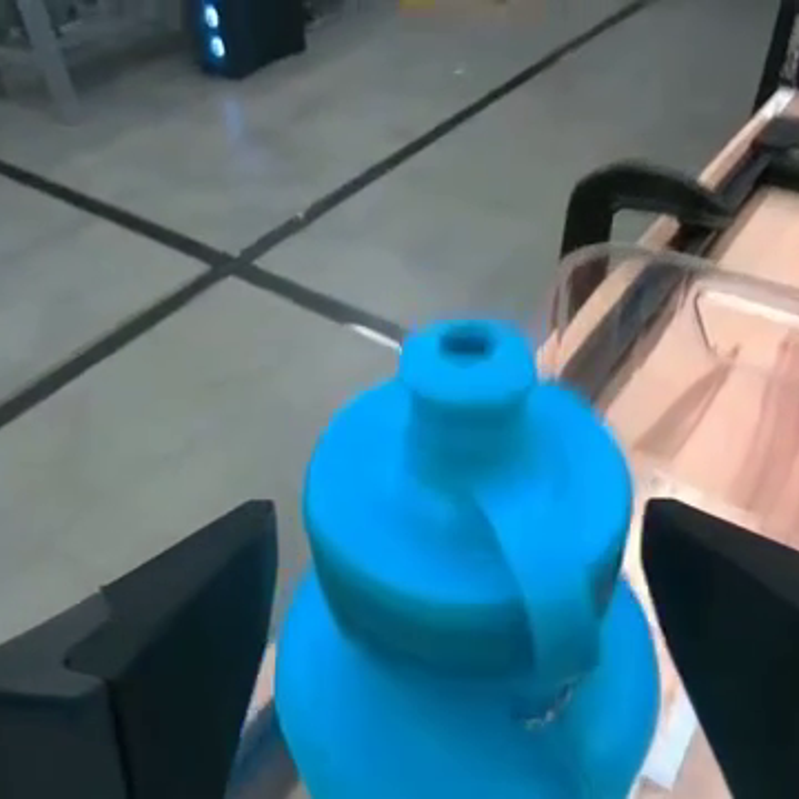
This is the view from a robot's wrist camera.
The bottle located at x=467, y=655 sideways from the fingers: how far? Left: 2 millimetres.
